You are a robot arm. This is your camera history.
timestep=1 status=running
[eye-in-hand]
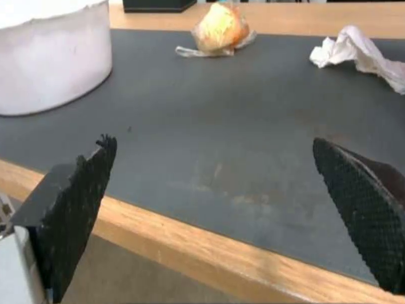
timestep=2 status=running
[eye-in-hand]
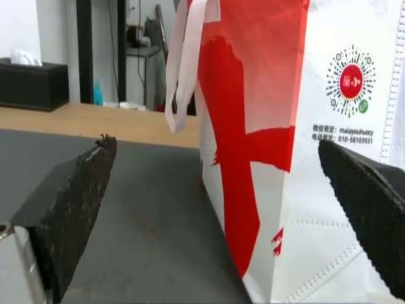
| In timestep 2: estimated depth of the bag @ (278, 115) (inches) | 9.0 |
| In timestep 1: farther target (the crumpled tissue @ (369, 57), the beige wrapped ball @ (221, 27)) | beige wrapped ball |
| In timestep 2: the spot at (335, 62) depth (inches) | 8.4 |
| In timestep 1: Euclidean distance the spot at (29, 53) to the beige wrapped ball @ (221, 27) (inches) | 10.7 |
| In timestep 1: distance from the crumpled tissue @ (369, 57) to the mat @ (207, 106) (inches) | 8.4 |
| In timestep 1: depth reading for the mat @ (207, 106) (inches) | 12.1 |
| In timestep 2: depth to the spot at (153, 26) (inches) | 97.2 |
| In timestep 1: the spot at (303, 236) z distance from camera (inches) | 6.9 |
